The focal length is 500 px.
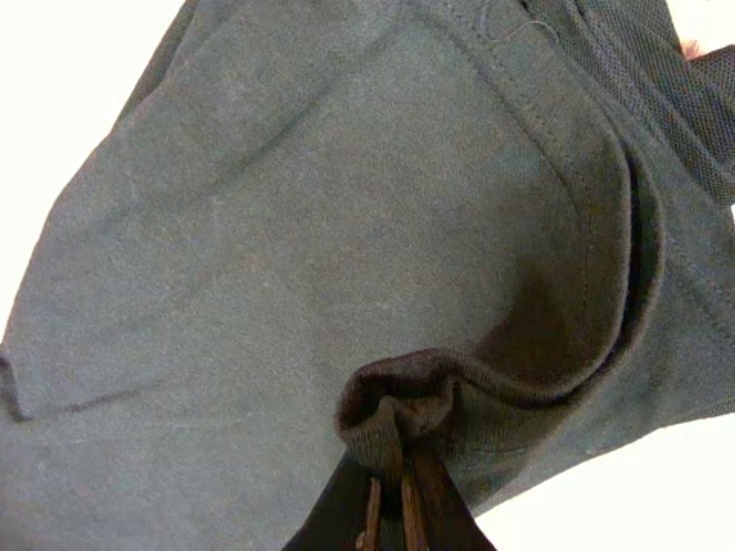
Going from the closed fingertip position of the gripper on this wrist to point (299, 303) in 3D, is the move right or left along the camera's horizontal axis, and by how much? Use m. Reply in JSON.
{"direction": "left", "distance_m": 0.029}

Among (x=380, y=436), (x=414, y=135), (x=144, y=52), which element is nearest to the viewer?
(x=380, y=436)

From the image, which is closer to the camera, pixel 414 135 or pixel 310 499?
pixel 414 135

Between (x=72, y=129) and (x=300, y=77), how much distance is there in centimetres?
11.8

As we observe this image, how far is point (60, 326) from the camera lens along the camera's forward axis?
0.735ft

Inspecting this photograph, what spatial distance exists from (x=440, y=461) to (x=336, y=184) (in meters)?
0.11

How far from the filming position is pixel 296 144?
0.539 ft

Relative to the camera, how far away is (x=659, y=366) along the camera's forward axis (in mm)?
147

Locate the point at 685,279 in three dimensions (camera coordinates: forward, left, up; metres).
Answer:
(0.135, -0.089, -0.001)

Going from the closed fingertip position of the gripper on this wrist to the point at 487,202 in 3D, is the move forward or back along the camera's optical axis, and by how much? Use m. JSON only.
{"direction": "forward", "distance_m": 0.056}

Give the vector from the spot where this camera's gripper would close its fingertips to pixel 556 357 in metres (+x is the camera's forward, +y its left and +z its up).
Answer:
(0.056, -0.055, 0.009)

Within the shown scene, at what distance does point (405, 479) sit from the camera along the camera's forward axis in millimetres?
72

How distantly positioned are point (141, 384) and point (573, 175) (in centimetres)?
19.7

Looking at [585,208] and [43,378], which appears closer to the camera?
[585,208]

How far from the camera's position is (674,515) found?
17.2 cm

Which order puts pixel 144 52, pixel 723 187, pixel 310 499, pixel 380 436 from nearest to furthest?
pixel 380 436, pixel 723 187, pixel 144 52, pixel 310 499

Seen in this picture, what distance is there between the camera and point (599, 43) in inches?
4.78

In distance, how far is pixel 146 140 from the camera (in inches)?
6.82

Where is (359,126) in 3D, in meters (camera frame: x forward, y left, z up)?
(0.156, 0.002, 0.047)

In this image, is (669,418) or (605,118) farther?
(669,418)

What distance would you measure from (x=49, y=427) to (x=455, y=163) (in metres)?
0.24

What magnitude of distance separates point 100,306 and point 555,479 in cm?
19.6

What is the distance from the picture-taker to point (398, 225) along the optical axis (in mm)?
163

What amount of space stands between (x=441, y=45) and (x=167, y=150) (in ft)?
0.32

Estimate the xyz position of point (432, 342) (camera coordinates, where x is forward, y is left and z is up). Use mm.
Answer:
(170, -23, -23)

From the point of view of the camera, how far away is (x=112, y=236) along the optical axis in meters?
0.20

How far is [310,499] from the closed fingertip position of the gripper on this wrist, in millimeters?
146
